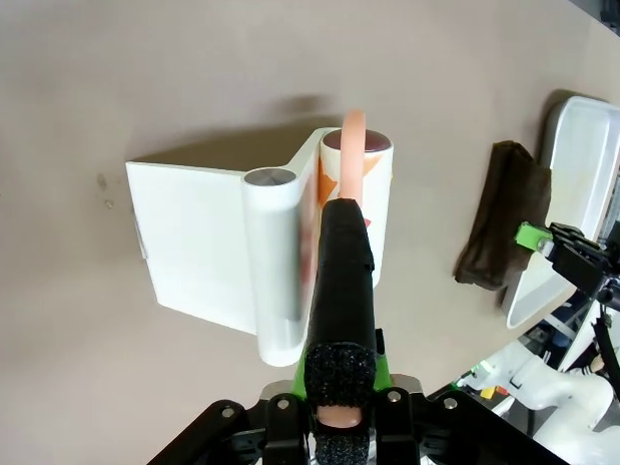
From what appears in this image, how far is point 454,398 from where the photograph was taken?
9.3 centimetres

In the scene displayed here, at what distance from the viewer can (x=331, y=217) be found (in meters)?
0.159

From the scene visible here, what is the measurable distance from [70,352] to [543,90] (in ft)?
1.739

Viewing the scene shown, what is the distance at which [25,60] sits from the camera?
0.137 metres

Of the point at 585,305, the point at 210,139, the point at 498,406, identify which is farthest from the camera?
the point at 585,305

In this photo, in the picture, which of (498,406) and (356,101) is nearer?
(356,101)

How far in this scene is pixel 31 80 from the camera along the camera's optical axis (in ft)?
0.471

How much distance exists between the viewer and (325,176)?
195 millimetres

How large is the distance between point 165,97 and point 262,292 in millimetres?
122

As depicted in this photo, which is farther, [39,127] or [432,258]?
[432,258]

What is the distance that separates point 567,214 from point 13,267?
0.699 meters

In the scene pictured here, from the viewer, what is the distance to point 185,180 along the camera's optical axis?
0.179 metres

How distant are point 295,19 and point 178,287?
0.601 feet

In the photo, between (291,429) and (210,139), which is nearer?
(291,429)

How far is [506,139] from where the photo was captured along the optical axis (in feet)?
1.115

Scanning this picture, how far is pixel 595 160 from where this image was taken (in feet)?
1.578

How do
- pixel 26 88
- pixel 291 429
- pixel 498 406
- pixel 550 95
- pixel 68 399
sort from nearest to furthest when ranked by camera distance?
pixel 291 429 < pixel 26 88 < pixel 68 399 < pixel 550 95 < pixel 498 406

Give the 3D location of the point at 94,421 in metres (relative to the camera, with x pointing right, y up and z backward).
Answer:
(-0.196, -0.170, -0.257)

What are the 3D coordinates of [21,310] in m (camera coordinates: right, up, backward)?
(-0.199, -0.052, -0.190)

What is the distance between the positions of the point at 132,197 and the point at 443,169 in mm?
257

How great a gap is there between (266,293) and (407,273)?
217 mm

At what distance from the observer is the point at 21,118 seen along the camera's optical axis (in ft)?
0.490

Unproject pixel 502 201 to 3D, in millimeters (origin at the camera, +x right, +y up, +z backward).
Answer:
(206, 34, -352)
